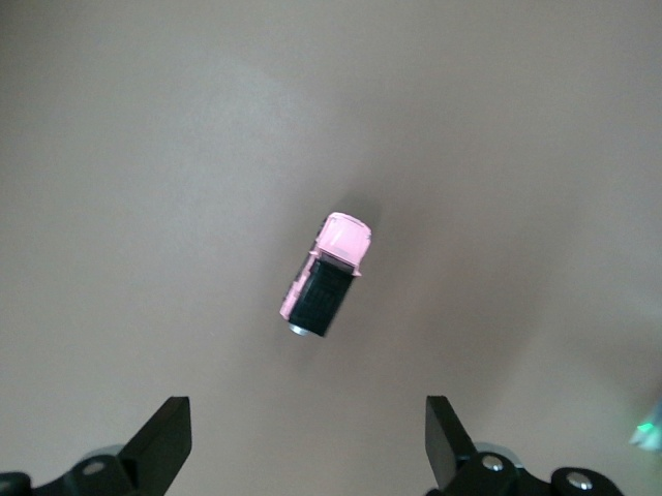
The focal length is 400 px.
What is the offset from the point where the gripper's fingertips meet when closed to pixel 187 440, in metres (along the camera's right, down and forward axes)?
(-0.044, 0.008, -0.016)

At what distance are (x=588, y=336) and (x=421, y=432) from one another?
0.239 meters

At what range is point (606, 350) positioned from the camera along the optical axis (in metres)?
0.500

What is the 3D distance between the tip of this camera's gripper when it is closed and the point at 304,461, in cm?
35.8

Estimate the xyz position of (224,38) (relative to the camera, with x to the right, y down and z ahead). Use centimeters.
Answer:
(-10.7, -21.0, 39.0)

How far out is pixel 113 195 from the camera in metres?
0.399

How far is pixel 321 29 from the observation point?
40.0cm

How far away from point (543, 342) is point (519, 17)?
0.372 m

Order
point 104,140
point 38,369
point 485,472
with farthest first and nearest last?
point 38,369 → point 104,140 → point 485,472

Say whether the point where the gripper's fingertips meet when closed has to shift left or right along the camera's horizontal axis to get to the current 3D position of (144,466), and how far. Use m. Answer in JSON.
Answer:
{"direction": "left", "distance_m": 0.045}

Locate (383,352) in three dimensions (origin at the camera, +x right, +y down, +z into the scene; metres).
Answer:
(0.056, 0.116, 0.462)

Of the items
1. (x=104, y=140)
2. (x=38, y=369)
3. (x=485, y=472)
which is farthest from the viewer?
(x=38, y=369)

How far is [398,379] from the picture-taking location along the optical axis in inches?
18.49

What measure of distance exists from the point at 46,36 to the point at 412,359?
494 mm

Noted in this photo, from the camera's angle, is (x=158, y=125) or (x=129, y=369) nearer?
(x=158, y=125)

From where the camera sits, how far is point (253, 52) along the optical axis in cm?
39.5

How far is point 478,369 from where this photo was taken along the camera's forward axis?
1.577ft

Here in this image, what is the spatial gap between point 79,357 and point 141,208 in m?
0.172

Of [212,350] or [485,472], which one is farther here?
[212,350]

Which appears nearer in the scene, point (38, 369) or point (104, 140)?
point (104, 140)

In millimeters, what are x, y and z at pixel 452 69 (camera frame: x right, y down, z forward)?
(126, -194, 423)

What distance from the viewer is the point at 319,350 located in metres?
0.452

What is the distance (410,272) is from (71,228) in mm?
355

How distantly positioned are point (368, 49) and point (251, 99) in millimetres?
130

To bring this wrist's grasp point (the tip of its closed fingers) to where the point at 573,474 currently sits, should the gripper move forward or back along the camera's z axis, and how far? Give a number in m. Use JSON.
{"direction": "back", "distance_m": 0.067}

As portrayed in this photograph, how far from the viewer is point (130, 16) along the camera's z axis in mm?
376

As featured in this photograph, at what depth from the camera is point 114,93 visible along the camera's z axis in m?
0.384
